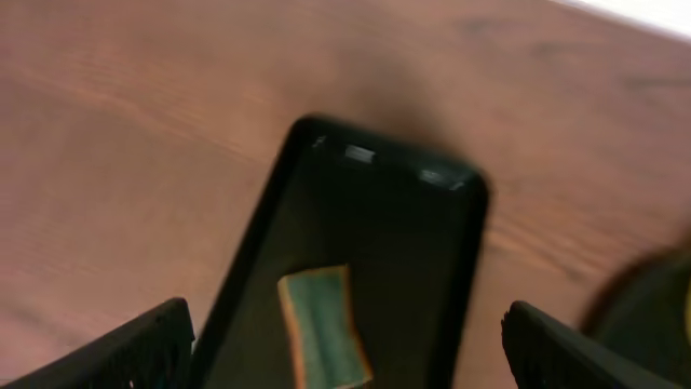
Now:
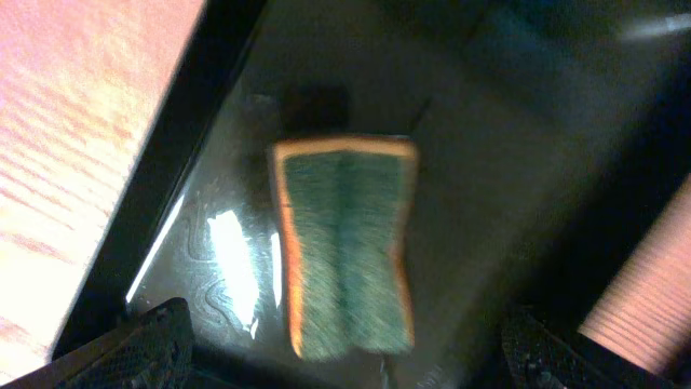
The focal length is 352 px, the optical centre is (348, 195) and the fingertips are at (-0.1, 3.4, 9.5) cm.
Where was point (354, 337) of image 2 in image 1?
[334, 376]
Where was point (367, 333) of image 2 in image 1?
[341, 372]
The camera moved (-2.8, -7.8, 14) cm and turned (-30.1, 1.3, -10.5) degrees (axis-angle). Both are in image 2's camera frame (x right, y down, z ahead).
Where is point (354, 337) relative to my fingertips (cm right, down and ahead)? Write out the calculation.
Same point in image 1: (334, 376)
Lens distortion: small
With the camera's turn undone = (334, 376) rotated by (30.1, -1.3, 10.5) degrees = (315, 173)
Disparity in y = 173 - 337 = -164 px
Pixels from centre = 173 - 195 = -22 px
Depth = (focal length * move down - pixels from centre * move ahead) / disparity = (352 * (-7.8) - (-22) * 14) / (-164) = (-2745.6 - (-308)) / (-164) = -2437.6 / (-164) = 14.9 cm
Right of the camera = (x - centre x) * depth / focal length = (354 - 348) * 14.9 / 352 = 0.3 cm
Down from the camera = (y - centre y) * depth / focal length = (337 - 195) * 14.9 / 352 = 6.0 cm
From the fingertips = (right, down, depth) - fingertips = (0.3, 6.0, 14.9) - (-0.1, 3.4, 9.5) = (0.4, 2.6, 5.4) cm
Between the fingers? no
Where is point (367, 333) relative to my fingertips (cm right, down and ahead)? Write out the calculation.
Same point in image 1: (341, 372)
Lens distortion: small
With the camera's turn undone = (341, 372) rotated by (30.1, -1.3, 10.5) degrees = (321, 171)
Disparity in y = 171 - 333 = -162 px
Pixels from centre = 171 - 195 = -24 px
Depth = (focal length * move down - pixels from centre * move ahead) / disparity = (352 * (-7.8) - (-24) * 14) / (-162) = (-2745.6 - (-336)) / (-162) = -2409.6 / (-162) = 14.9 cm
Right of the camera = (x - centre x) * depth / focal length = (367 - 348) * 14.9 / 352 = 0.8 cm
Down from the camera = (y - centre y) * depth / focal length = (333 - 195) * 14.9 / 352 = 5.8 cm
From the fingertips = (right, down, depth) - fingertips = (0.8, 5.8, 14.9) - (-0.1, 3.4, 9.5) = (0.9, 2.4, 5.4) cm
Between the fingers? no
